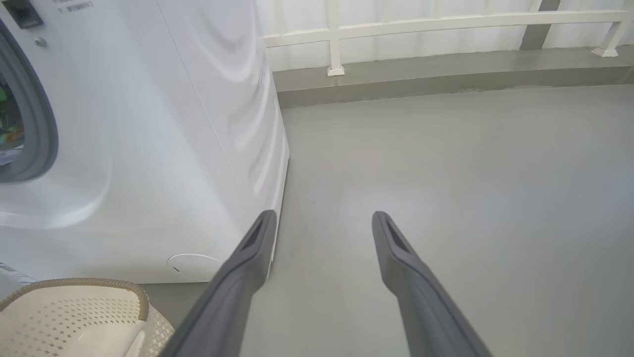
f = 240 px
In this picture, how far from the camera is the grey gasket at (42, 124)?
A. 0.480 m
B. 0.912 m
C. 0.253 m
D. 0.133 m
C. 0.253 m
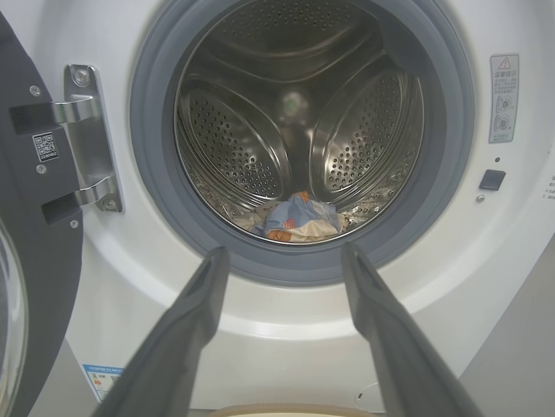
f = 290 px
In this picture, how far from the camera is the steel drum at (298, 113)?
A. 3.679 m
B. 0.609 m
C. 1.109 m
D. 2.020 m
B. 0.609 m
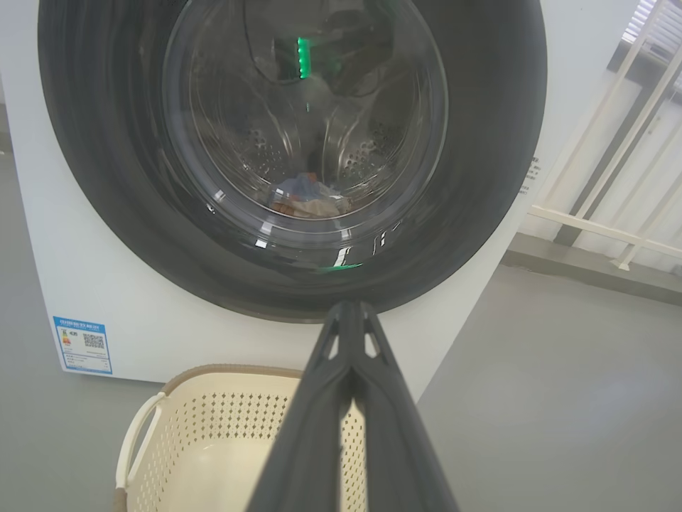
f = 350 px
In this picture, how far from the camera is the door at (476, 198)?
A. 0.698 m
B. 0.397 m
B. 0.397 m
